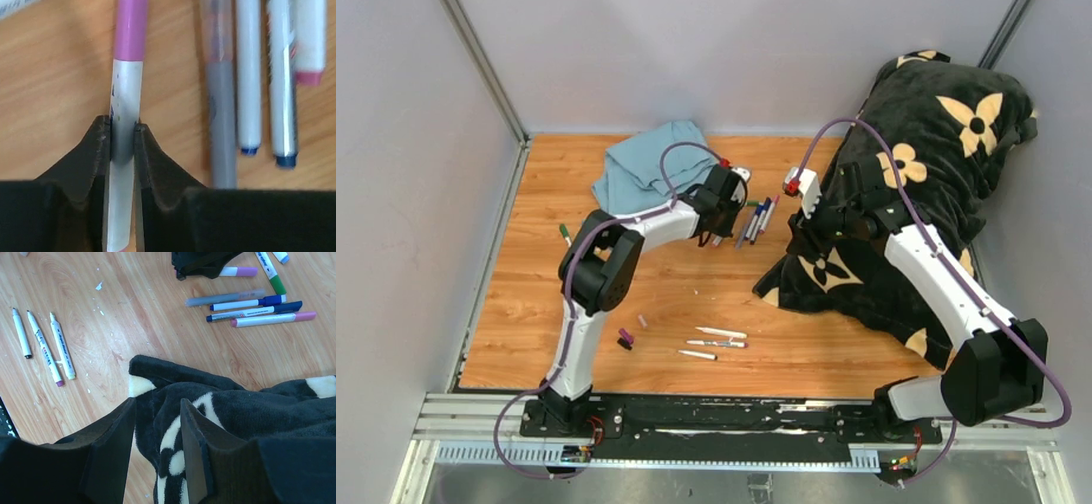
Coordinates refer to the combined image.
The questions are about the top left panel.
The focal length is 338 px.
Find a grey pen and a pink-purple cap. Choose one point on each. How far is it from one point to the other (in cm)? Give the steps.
Grey pen: at (218, 83), depth ≈ 14.2 cm
Pink-purple cap: at (129, 22), depth ≈ 13.3 cm
Gap in the image plane ≈ 4.4 cm
Depth gap = 14.2 - 13.3 = 0.9 cm
Total distance = sqrt(gap in the image plane^2 + depth gap^2) = sqrt(4.4^2 + 0.9^2) = 4.5 cm
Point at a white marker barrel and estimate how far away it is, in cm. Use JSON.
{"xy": [126, 86], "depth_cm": 13.7}
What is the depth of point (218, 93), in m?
0.142
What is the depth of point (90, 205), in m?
0.076
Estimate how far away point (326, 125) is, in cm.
15.2
